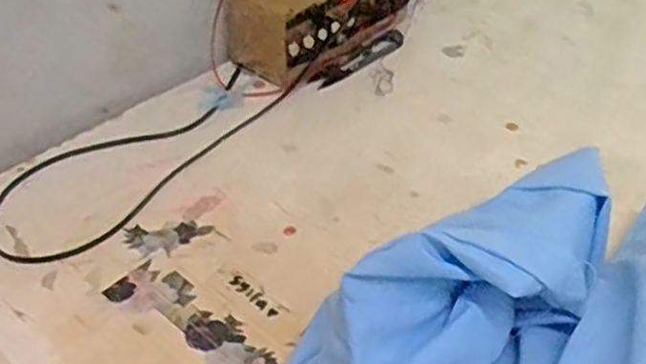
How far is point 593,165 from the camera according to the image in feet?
1.201

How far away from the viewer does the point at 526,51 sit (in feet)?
2.310

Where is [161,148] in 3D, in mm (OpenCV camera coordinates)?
(-131, -28, 608)

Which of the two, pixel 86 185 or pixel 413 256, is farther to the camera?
pixel 86 185

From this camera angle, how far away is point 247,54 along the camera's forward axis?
68.9 cm

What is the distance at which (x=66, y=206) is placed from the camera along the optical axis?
56.2cm

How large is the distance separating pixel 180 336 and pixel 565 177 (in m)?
0.260

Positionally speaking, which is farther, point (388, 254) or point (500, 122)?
point (500, 122)

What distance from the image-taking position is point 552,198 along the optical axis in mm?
352

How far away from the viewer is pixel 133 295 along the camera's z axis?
1.636 ft

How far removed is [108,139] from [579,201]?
41.0cm

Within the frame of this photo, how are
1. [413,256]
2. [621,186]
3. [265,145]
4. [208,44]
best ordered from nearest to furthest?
[413,256]
[621,186]
[265,145]
[208,44]

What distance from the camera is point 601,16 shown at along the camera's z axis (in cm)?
74.2

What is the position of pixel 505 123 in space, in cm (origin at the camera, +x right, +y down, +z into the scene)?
(15.9, -5.1, 62.5)

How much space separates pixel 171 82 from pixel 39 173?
0.529 ft

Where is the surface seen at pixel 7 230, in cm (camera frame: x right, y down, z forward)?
(-22.7, 3.5, 54.6)

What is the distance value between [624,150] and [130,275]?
39.8cm

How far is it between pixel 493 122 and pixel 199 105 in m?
0.256

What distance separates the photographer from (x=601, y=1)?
762 mm

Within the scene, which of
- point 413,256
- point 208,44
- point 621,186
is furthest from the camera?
point 208,44

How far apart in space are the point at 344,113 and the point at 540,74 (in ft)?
0.635

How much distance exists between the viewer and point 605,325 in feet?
1.080

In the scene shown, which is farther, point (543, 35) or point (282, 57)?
point (543, 35)
